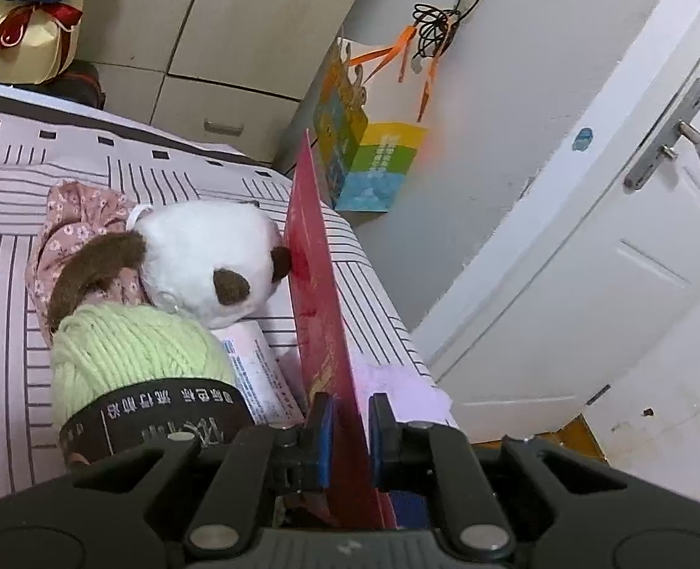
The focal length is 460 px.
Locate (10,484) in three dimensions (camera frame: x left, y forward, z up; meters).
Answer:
(0.141, 0.139, -0.082)

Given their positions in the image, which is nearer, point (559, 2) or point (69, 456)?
point (69, 456)

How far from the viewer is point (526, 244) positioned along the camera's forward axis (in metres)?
0.643

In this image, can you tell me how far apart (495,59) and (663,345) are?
3.551 ft

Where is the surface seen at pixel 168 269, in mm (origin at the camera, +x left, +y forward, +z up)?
(85, 203, 7)

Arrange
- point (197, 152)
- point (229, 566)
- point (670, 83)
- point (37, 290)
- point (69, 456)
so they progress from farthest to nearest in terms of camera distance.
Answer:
point (670, 83), point (197, 152), point (37, 290), point (69, 456), point (229, 566)

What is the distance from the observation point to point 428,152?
72.1cm

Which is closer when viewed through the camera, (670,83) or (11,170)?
(11,170)

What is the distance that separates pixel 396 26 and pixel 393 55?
247 millimetres

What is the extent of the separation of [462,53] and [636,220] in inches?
16.08

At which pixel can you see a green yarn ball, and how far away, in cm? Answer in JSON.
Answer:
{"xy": [137, 360], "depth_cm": 14.2}

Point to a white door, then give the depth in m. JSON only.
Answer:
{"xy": [649, 237], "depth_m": 0.739}

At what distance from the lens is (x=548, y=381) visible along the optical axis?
41.95 inches

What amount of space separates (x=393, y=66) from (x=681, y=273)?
0.835 m

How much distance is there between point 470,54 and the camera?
657mm

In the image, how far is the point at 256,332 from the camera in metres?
0.249

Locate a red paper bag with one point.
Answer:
(317, 299)

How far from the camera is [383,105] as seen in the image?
64.9 centimetres

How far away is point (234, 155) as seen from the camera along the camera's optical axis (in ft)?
1.540

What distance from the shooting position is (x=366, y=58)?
0.684m
